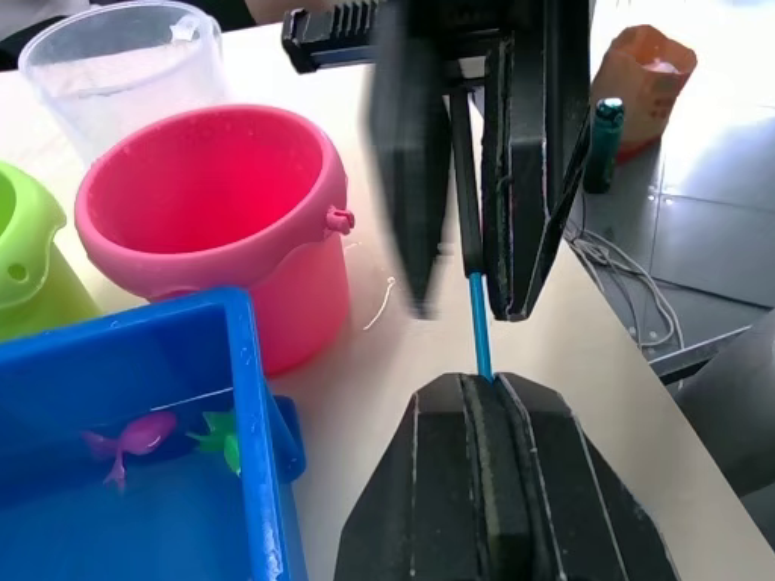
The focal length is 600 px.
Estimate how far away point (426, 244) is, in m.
0.123
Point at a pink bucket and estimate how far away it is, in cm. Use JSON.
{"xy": [217, 215], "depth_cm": 30.9}
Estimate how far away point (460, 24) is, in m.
0.134
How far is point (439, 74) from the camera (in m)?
0.134
